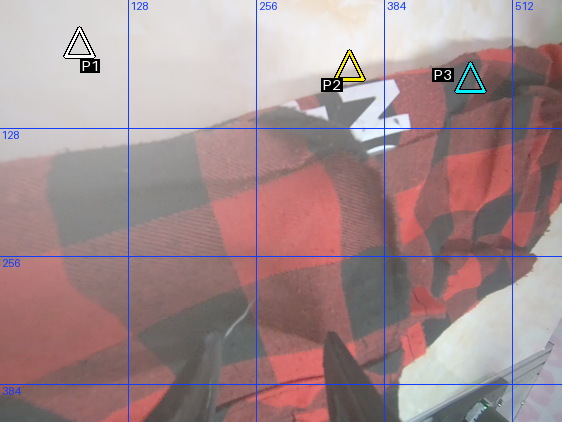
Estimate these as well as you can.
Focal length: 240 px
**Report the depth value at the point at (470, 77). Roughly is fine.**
The depth is 139 mm.

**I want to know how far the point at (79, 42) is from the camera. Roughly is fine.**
That's 78 mm.

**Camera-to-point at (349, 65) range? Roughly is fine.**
It's about 124 mm away.

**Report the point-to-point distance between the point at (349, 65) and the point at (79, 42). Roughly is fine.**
About 116 mm, straight-line.

